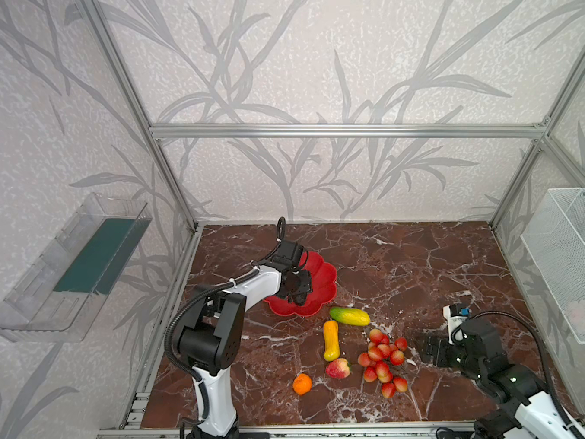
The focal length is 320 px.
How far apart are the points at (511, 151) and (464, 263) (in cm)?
39.8
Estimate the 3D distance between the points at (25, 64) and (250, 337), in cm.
77.3
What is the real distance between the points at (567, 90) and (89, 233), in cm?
128.6
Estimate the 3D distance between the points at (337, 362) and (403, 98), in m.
0.767
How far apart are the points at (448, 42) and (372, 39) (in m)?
0.195
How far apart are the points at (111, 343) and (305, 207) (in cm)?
74.0
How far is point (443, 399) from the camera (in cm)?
83.3
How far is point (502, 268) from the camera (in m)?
1.112
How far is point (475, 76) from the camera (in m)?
0.869
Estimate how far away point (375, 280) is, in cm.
107.7
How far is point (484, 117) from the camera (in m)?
0.961
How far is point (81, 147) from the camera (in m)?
0.731
